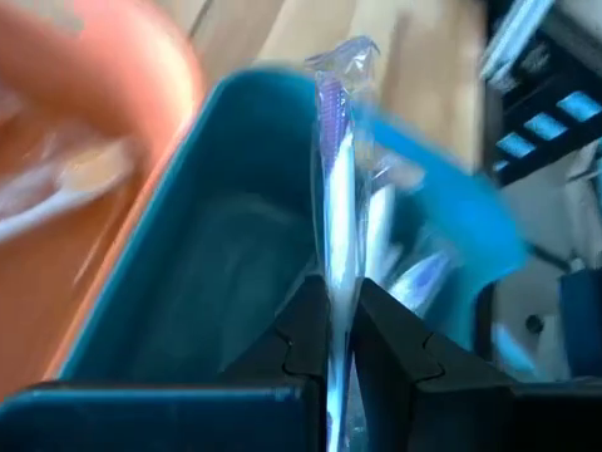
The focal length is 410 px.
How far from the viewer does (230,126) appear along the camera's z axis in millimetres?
151

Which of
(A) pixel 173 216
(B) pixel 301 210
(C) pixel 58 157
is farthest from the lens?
(B) pixel 301 210

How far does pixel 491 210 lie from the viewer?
0.169 meters

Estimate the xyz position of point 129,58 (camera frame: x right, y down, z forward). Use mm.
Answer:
(-60, -58, 141)

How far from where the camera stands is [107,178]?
158 millimetres

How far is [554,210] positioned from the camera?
5.981 feet

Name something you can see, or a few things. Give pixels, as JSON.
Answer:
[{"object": "wrapped toothbrush", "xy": [335, 188]}]

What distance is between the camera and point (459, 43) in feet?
1.199

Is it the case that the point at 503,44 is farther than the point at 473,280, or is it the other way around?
the point at 503,44

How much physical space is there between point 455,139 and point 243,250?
204 mm

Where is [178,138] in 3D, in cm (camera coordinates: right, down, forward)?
(-4.1, -3.0, 13.7)

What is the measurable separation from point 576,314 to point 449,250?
3.359 feet

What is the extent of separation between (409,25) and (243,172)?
0.242m

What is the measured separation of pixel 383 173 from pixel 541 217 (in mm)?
1865

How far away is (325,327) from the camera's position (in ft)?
0.248

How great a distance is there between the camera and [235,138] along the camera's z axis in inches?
6.32

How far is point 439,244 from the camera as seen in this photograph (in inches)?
7.36

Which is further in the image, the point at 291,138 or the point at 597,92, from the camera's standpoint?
the point at 597,92
